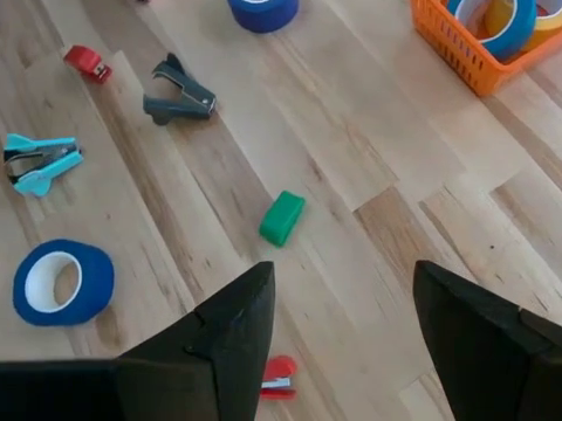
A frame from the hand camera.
So, the small red stapler at (275, 380) or the blue tape roll at (62, 282), which would you say is farther from the gripper's fingertips? blue tape roll
So, the black staple remover at (199, 103) or the green block at (281, 219), which would you say is farther from the gripper's fingertips? black staple remover
